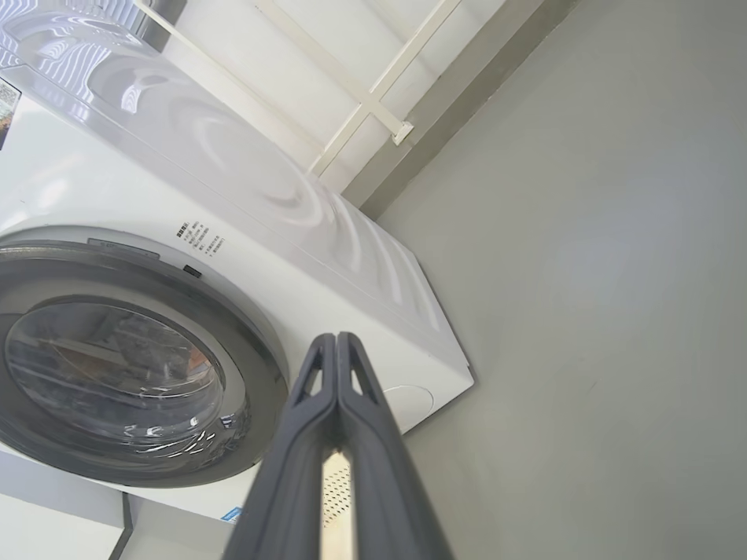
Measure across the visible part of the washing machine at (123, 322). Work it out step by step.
Real span ~ 60.2 cm
Edges: (74, 473), (202, 88)
Span in pixels = sqrt((202 - 74)**2 + (473 - 88)**2) = 406 px
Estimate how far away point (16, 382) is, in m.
0.50
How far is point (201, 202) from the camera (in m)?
0.39
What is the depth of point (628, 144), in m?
0.56
